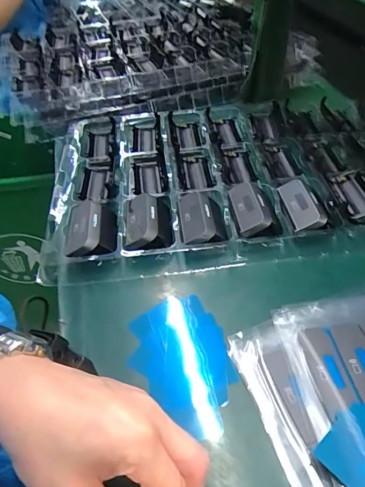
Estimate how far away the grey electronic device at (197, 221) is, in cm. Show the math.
Edge pixels: (197, 192), (197, 244)
Real size ≈ 5.6 cm
Apparent size = 244 - 192 = 52 px
Focal length ≈ 380 px
Depth = focal length · real size / apparent size = 380 · 5.6 / 52 = 40.9 cm
